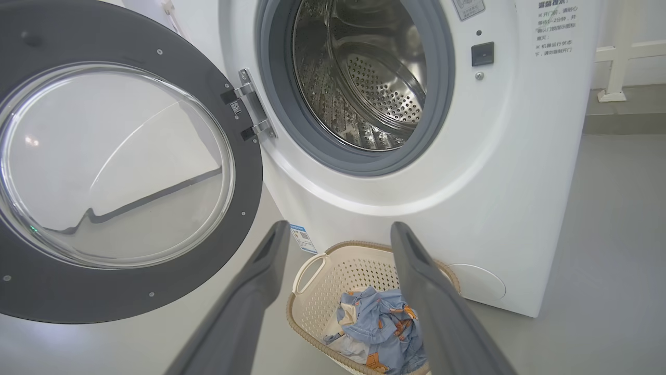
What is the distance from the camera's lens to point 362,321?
35.6 cm

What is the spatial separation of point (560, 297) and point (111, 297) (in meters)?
0.709

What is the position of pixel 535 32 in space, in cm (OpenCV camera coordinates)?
(17.6, -13.4, 21.0)

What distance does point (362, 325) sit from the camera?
35.2 centimetres

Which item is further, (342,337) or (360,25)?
(360,25)

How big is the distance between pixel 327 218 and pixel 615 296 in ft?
1.726

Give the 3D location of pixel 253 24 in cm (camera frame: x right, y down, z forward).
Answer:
(-11.9, -25.1, 38.4)

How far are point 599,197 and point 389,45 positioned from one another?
612 millimetres

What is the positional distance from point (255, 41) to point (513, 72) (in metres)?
0.357

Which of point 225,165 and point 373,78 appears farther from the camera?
point 373,78

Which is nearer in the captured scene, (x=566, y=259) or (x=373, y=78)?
(x=566, y=259)

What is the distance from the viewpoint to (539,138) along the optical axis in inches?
10.03

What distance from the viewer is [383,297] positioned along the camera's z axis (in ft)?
1.260

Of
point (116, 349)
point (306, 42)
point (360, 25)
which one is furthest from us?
point (116, 349)

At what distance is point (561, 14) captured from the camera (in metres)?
0.195

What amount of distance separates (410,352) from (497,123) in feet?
1.099

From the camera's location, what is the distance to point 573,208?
0.576 metres

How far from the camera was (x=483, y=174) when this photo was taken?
1.021 feet

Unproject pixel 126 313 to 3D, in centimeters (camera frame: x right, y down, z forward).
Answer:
(-28.7, 17.5, 35.1)

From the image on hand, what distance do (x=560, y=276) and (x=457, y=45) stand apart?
1.562 ft

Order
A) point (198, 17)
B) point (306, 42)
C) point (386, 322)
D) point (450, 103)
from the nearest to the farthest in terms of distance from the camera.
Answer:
1. point (450, 103)
2. point (386, 322)
3. point (198, 17)
4. point (306, 42)

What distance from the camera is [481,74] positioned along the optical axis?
264 millimetres

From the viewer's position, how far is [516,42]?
0.226 meters
